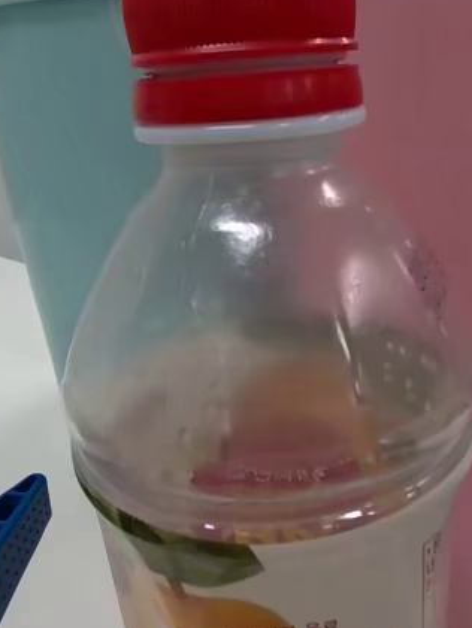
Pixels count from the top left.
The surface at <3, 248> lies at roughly 143.2 centimeters from the camera.
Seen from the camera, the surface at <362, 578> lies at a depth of 7.6 centimeters.
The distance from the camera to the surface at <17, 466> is 32.1 centimeters.
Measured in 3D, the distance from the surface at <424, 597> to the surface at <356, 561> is 1.9 centimeters.
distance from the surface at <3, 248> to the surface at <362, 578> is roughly 148.4 centimeters
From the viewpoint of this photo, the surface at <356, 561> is 7.4 centimeters away.
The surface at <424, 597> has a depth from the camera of 8.5 centimeters.
